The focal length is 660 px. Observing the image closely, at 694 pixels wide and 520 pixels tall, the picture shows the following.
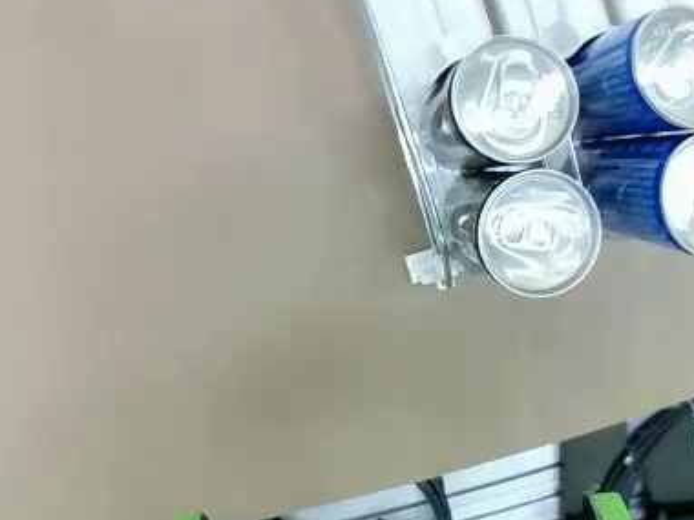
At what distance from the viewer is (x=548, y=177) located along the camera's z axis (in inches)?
10.23

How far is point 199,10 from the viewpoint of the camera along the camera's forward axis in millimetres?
368

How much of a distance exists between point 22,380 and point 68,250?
0.313ft

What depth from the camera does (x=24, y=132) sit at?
1.236 ft

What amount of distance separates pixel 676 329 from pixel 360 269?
0.21 metres

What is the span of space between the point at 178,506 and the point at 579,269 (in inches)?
11.88

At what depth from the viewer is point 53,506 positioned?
41.2 centimetres

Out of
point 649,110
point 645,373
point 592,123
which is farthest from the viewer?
point 645,373

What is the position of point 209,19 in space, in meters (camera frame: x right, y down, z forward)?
(-0.080, -0.143, 0.368)

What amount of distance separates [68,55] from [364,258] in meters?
0.22

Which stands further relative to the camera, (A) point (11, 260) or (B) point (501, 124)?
(A) point (11, 260)

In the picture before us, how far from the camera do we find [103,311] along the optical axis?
39.2cm

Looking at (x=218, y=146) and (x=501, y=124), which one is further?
(x=218, y=146)

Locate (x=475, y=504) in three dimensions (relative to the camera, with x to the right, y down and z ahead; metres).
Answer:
(0.118, 0.220, 0.564)

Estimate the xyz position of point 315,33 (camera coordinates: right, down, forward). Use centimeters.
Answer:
(-1.8, -13.2, 37.0)

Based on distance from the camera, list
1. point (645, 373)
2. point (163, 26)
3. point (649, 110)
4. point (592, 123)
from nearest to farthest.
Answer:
point (649, 110) < point (592, 123) < point (163, 26) < point (645, 373)

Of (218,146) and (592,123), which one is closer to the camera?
(592,123)

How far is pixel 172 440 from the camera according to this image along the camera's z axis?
404mm

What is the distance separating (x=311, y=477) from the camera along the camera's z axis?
406 mm

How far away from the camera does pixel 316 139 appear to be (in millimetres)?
379

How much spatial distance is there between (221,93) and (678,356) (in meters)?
0.33

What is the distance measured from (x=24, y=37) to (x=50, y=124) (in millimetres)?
61

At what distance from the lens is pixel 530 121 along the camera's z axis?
0.838 ft
